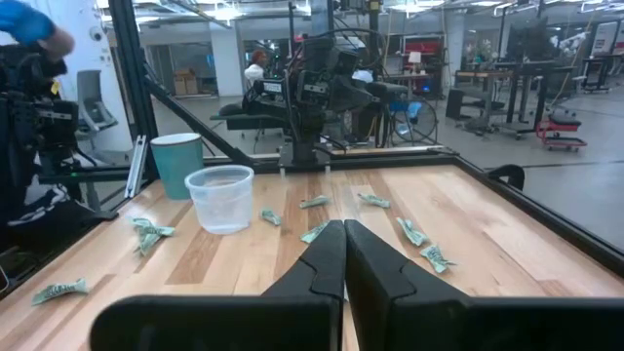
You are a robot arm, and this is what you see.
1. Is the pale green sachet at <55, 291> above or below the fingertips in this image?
below
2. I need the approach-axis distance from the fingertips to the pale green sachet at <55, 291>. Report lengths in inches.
7.9 inches
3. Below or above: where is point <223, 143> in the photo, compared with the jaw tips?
above
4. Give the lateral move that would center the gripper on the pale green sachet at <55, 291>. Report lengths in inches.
left 12.3 inches
